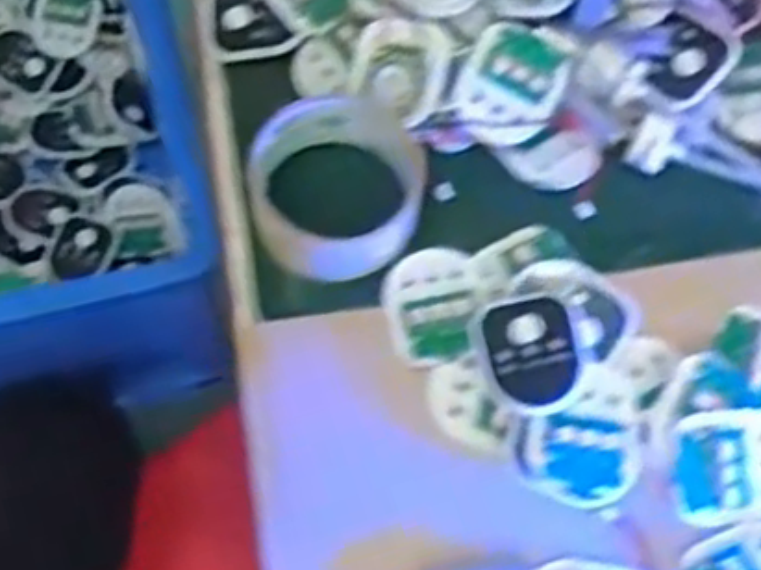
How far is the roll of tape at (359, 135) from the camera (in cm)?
55.6
